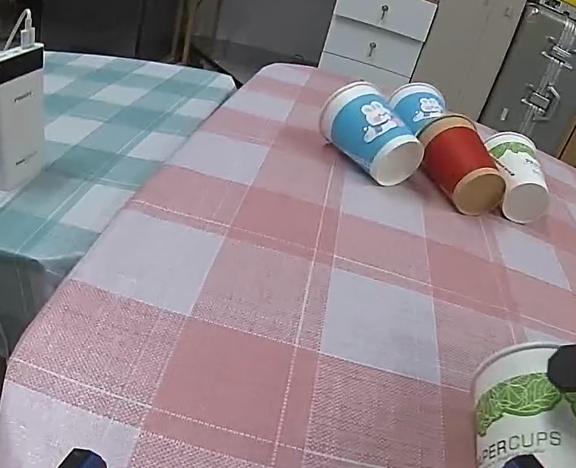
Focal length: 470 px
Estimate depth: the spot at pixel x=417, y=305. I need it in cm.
30.4 centimetres
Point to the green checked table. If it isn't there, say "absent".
x=102, y=108
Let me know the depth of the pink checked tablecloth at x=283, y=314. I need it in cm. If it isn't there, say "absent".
27.0 centimetres
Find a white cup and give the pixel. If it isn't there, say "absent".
x=523, y=176
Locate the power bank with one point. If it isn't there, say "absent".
x=13, y=118
